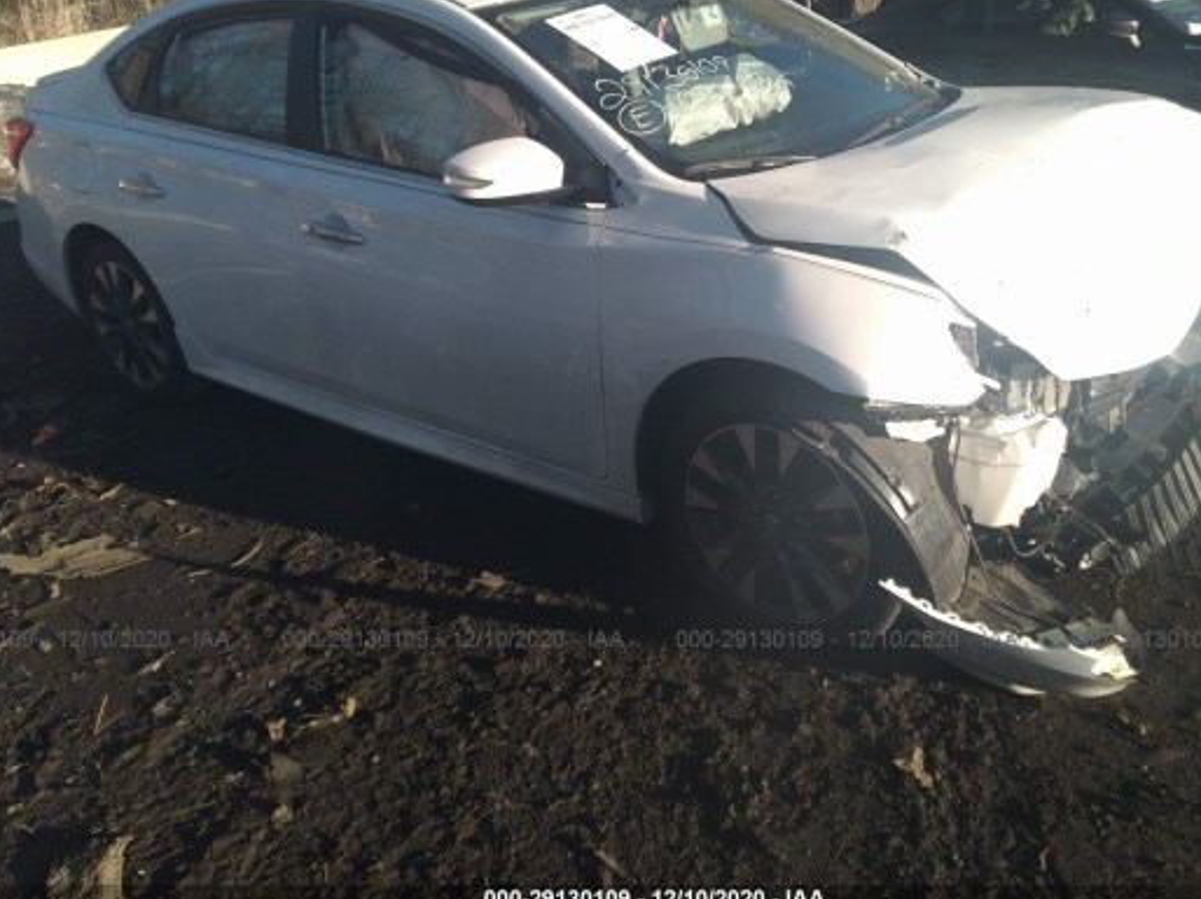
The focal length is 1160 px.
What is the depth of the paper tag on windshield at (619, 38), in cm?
347.1
